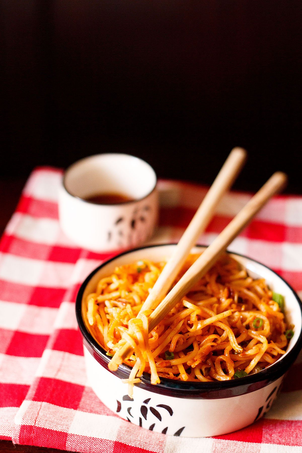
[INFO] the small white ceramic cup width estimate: 3 in
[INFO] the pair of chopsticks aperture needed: 1 in
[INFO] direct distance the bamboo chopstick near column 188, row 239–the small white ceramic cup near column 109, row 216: 3 in
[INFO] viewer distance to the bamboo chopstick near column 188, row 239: 18 in
